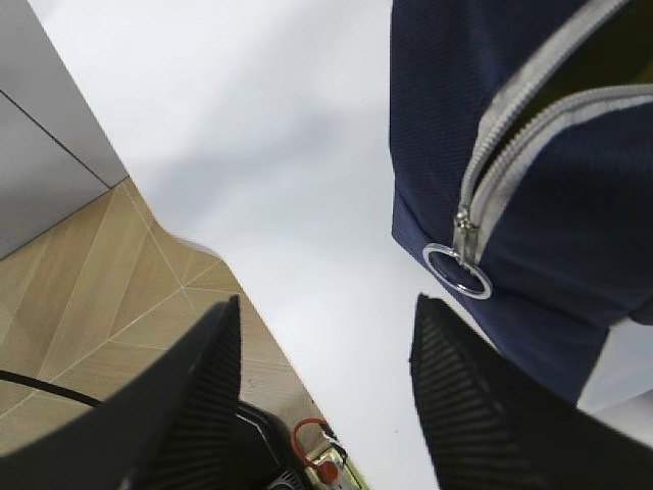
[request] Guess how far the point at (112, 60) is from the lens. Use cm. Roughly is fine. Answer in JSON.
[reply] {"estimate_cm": 47}
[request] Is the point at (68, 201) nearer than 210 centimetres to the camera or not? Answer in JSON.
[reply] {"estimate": true}
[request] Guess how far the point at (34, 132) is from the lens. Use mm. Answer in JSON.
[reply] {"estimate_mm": 1137}
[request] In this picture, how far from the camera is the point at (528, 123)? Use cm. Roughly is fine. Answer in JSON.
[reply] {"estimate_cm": 13}
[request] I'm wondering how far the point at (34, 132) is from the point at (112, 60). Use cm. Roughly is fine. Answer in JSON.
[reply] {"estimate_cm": 81}
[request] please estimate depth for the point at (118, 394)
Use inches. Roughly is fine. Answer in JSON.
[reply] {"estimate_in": 3}
